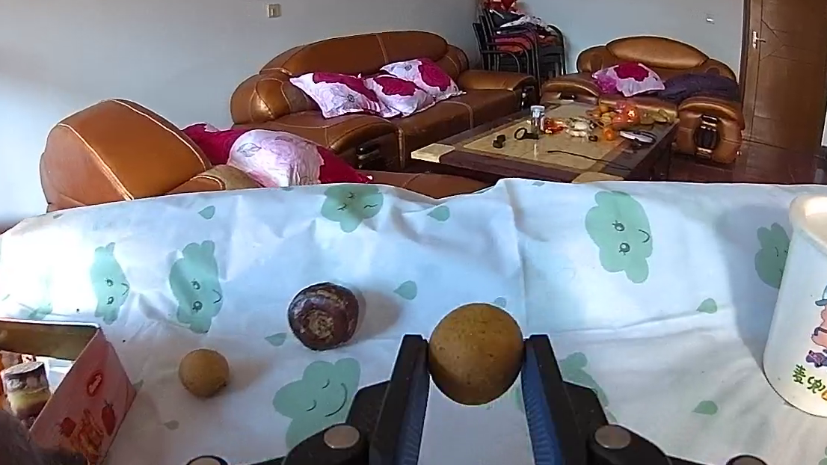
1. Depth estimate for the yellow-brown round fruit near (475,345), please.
The depth is 10.9 cm.
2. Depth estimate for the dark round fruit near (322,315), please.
The depth is 24.4 cm.
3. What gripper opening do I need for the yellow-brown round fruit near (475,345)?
About 2.3 cm.
